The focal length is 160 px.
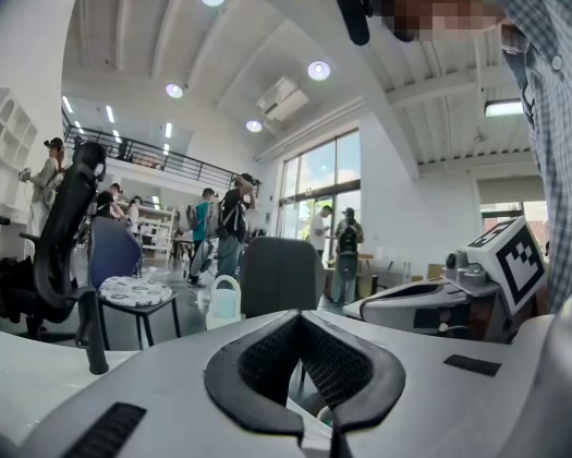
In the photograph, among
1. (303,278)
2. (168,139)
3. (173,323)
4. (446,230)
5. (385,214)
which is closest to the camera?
(303,278)

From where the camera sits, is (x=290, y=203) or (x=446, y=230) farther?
(x=290, y=203)

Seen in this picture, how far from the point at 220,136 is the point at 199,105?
4.482 ft

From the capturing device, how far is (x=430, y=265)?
221.0 cm

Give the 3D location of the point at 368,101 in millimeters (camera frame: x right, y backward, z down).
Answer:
(840, -1335, -1325)

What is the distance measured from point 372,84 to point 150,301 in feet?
7.549

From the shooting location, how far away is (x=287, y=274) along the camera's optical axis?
72.6 cm

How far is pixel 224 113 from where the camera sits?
200.97 inches

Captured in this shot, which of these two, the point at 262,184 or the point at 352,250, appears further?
the point at 262,184

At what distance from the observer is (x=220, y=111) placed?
197.98 inches

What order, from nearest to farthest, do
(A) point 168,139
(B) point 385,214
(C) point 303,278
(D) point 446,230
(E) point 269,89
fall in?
(C) point 303,278 < (D) point 446,230 < (B) point 385,214 < (E) point 269,89 < (A) point 168,139

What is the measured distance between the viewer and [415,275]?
7.751 ft

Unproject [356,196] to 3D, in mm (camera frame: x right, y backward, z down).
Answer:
(1720, -3762, -790)

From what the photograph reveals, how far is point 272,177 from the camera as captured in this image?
576.1 cm

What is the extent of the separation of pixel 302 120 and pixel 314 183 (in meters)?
2.141

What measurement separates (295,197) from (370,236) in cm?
279.5

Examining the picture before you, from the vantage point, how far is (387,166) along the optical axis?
3.001m

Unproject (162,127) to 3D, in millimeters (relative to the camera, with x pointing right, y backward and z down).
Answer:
(-4281, -4437, -3498)

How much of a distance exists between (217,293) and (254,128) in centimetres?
556.7

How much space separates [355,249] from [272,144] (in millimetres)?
5007

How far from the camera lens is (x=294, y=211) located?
5122mm

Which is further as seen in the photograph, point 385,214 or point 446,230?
point 385,214

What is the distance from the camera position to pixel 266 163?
6271 mm
